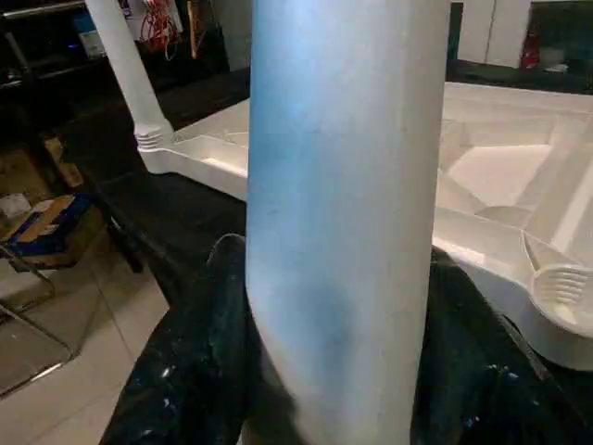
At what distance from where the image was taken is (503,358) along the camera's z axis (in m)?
0.060

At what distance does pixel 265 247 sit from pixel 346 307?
0.020 m

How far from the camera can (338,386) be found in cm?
7.1

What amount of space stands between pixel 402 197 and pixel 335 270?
0.061 feet

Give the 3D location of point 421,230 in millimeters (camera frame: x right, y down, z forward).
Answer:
(25, 1, 72)

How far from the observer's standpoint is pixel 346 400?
2.83 inches

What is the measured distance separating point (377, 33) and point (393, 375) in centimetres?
6.5

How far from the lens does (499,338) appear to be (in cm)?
6.4

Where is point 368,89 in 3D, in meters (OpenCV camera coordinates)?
(0.013, -0.024, 0.065)

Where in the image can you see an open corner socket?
(561, 288)

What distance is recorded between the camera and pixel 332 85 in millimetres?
65

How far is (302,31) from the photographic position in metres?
0.066

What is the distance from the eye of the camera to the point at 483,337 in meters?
0.064

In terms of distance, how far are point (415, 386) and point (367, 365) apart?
16 millimetres

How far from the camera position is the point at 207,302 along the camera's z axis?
7.1 centimetres
